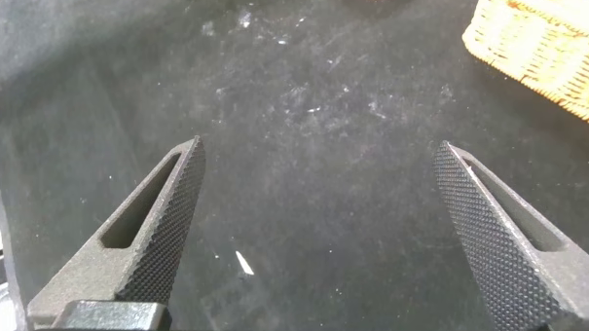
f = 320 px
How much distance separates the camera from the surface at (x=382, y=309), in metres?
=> I'd say 0.213 m.
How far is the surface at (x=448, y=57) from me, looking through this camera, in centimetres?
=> Maybe 28.7 cm.
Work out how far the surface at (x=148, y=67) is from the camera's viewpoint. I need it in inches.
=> Approximately 14.9 in.
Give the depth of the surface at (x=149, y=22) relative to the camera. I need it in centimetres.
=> Roughly 41.7 cm.
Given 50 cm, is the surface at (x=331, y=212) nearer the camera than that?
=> Yes
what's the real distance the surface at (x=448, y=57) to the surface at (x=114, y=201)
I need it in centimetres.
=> About 34.3 cm apart.
